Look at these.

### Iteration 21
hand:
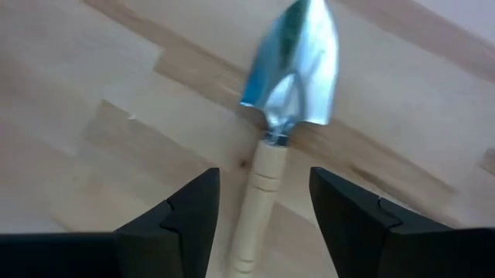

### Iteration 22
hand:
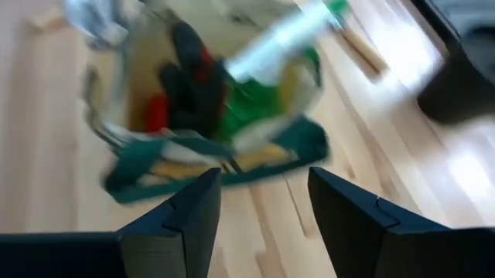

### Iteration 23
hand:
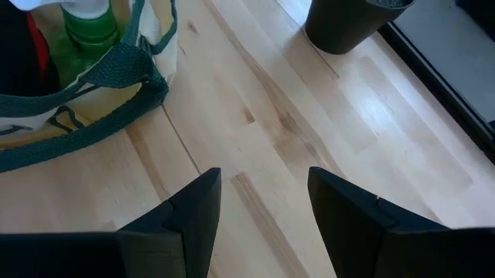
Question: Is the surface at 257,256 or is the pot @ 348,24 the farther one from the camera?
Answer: The pot @ 348,24 is deeper.

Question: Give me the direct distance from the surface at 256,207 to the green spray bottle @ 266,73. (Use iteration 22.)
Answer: It comes to 0.153 meters.

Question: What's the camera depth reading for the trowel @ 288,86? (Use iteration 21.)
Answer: I'd estimate 0.134 meters.

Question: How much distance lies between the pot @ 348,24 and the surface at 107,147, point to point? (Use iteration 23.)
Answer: The distance is about 0.305 meters.

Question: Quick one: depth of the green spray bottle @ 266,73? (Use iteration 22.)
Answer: Around 0.186 meters.

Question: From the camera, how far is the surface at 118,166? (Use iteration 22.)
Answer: 0.155 meters, roughly.

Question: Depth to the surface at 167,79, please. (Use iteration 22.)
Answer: 0.201 meters, roughly.

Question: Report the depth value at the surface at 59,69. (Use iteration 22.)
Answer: Its depth is about 0.326 meters.

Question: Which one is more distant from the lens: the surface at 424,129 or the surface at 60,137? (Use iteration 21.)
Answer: The surface at 60,137 is further away.

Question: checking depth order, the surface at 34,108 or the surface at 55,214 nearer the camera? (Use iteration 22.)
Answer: The surface at 55,214 is nearer.

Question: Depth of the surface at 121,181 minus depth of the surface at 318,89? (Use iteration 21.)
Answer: Roughly 0.021 meters.

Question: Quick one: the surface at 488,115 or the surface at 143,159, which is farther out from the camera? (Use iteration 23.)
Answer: The surface at 488,115 is further.

